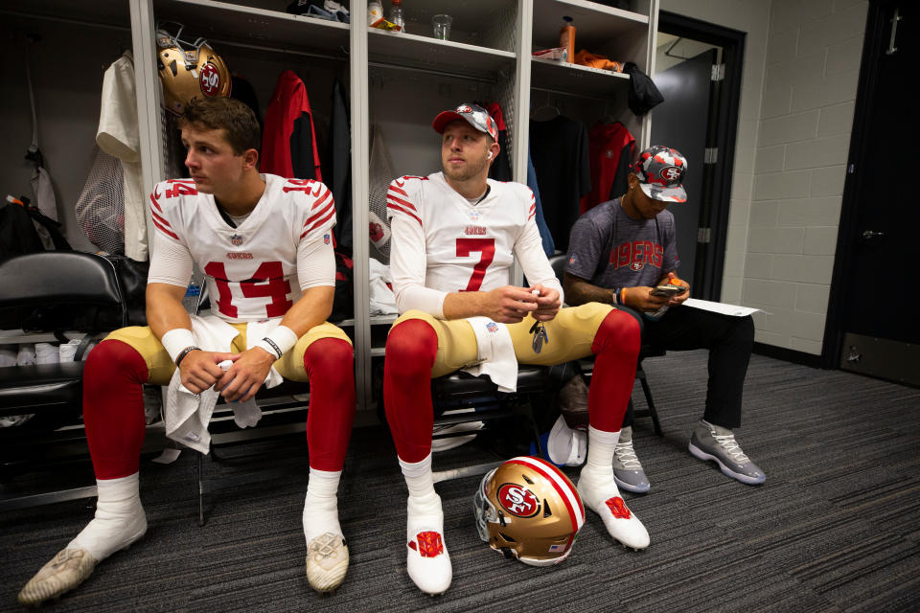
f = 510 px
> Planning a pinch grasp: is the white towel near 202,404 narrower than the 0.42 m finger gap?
Yes
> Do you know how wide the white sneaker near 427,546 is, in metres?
0.11 m
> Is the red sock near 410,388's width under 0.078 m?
No
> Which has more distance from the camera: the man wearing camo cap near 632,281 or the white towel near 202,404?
The man wearing camo cap
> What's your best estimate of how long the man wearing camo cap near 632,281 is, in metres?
1.26 m
